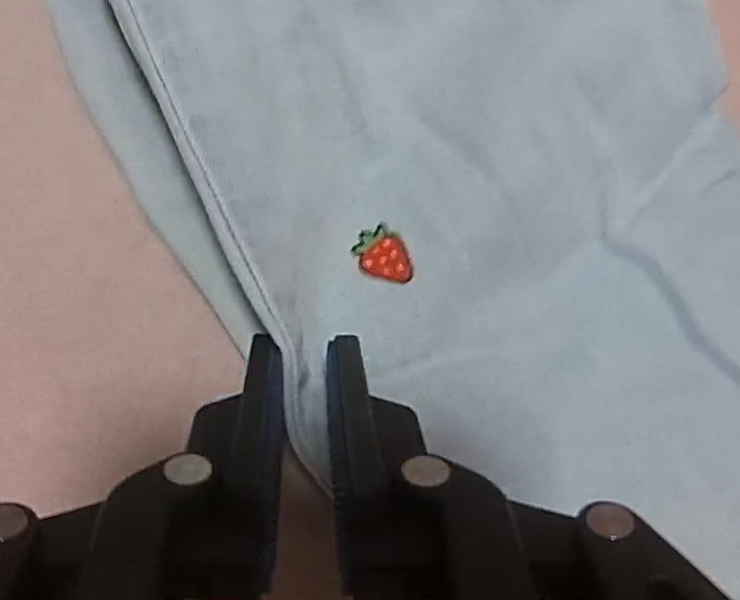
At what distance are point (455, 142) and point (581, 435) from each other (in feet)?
0.28

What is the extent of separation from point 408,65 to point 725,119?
14.3cm

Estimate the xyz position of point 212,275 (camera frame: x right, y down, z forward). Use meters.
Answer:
(-0.038, -0.006, 0.139)

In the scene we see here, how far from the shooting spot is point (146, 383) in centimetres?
13.0

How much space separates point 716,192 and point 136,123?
0.628ft

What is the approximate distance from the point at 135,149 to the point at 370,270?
73 millimetres

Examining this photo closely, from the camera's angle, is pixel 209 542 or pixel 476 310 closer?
pixel 209 542

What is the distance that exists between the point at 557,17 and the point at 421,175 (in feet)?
0.27

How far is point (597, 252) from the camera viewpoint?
0.16 meters

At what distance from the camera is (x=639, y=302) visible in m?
0.16

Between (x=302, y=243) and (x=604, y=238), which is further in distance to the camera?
(x=604, y=238)

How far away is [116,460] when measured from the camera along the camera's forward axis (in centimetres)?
12.1

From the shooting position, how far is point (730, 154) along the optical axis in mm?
193

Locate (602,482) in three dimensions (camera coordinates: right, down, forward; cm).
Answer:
(5.9, 4.8, 13.8)

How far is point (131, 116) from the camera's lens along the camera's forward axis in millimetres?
151

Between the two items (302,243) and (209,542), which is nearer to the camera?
(209,542)

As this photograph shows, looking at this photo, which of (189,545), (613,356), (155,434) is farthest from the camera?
(613,356)

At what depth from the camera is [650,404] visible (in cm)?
14.8

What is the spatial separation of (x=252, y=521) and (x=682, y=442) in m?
0.13

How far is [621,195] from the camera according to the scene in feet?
0.56

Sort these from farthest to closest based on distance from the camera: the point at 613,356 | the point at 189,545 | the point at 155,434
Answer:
the point at 613,356 → the point at 155,434 → the point at 189,545

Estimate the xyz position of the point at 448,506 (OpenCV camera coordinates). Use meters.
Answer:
(0.010, 0.026, 0.072)

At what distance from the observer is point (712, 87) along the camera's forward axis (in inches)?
7.91
